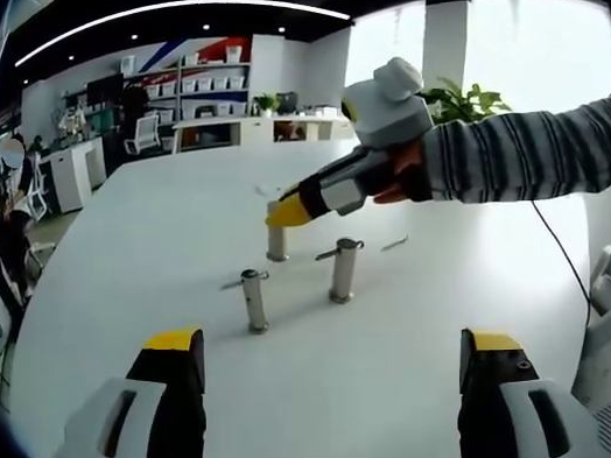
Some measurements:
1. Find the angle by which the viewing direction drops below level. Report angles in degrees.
29
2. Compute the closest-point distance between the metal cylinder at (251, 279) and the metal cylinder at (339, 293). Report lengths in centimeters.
7.1
